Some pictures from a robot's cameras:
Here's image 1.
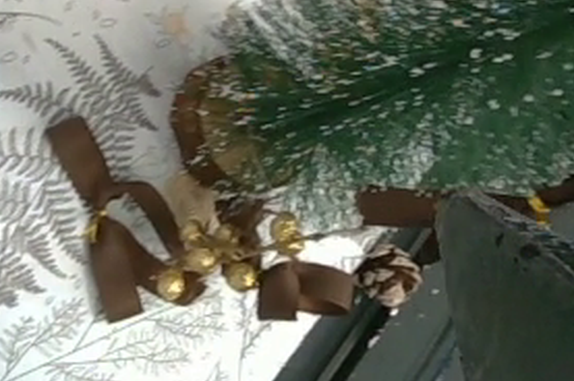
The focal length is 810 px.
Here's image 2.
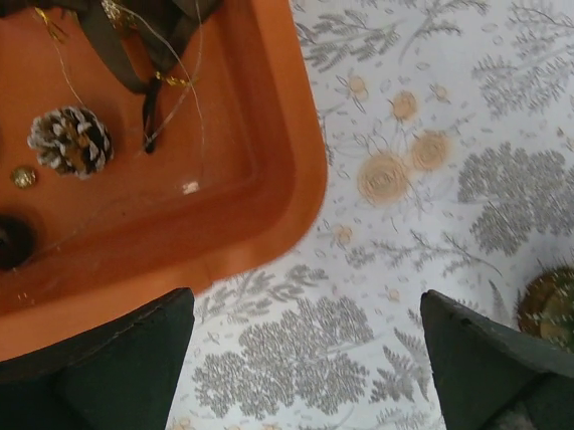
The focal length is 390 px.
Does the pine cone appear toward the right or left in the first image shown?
right
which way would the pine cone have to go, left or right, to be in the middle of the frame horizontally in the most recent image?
right
